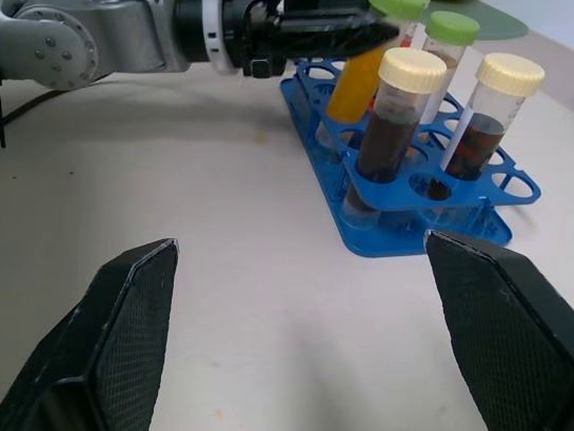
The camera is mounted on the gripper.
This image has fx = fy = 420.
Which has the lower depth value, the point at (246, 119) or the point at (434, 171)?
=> The point at (434, 171) sits closer.
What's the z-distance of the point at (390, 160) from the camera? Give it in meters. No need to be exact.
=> Approximately 0.26 m.
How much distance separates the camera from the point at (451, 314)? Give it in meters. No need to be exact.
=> 0.09 m.
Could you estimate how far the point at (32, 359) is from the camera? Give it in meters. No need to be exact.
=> The depth is 0.06 m.
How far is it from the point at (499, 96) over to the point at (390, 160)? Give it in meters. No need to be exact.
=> Best guess: 0.07 m.
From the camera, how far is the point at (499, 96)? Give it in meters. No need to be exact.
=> It's roughly 0.24 m from the lens.
